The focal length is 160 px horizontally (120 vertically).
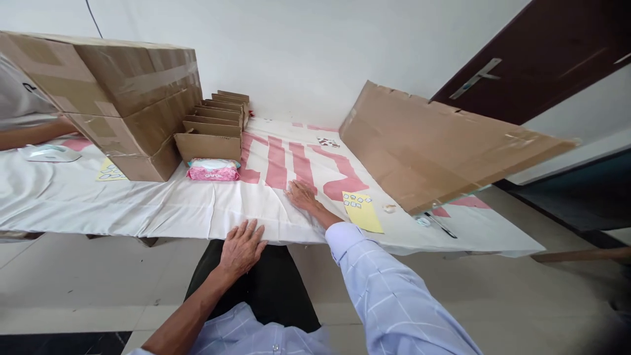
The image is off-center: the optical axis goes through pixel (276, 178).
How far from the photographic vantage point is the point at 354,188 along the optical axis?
26.64 inches

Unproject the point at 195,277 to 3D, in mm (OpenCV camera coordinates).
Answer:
(-234, 381, 451)

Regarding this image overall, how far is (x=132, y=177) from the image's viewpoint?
50.1cm

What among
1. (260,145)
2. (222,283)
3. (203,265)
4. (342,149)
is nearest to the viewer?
(222,283)

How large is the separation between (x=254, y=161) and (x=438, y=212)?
848 mm

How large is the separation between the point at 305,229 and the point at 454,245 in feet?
1.812

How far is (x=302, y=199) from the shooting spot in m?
0.508

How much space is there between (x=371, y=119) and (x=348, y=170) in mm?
343

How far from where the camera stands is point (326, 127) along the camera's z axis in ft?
4.067

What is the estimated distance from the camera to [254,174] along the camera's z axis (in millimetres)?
646

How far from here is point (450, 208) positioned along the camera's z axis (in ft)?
2.289

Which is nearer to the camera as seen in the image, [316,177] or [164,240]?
[316,177]

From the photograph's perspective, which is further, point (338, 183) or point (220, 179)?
point (338, 183)

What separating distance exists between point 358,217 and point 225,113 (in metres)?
0.778

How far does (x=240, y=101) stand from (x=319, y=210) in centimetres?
85.1

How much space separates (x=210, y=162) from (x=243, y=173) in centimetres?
14.1

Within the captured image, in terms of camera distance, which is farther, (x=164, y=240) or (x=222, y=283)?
(x=164, y=240)

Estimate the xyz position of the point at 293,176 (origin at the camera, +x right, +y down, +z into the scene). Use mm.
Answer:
(73, -9, 672)

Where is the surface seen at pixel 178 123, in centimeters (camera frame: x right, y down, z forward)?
(-35.9, -26.8, 57.2)

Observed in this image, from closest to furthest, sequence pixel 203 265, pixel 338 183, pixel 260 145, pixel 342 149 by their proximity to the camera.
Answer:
pixel 203 265, pixel 338 183, pixel 260 145, pixel 342 149

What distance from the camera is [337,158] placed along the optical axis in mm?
854

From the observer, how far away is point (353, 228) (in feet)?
1.242

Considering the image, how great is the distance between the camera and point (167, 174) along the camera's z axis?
552 mm
